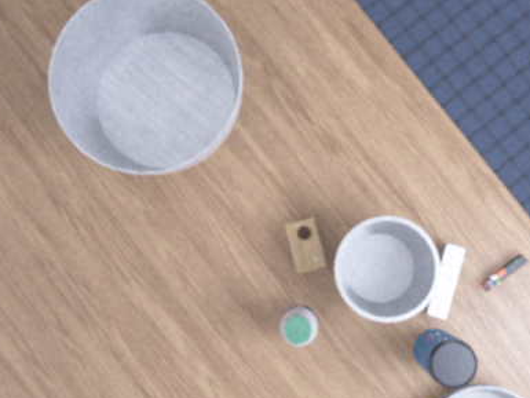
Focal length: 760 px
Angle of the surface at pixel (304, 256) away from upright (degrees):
90 deg
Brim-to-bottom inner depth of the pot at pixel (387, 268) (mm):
100mm
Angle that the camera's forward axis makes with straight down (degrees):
6 deg
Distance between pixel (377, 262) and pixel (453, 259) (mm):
94mm
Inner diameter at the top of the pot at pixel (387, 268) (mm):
109mm
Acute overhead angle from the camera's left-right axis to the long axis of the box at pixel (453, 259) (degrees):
73 deg
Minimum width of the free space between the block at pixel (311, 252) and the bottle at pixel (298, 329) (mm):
37mm
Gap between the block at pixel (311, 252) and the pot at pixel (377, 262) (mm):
15mm
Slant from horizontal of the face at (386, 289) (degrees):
0 deg
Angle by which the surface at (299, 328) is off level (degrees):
0 deg
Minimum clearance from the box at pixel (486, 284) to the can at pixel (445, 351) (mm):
70mm
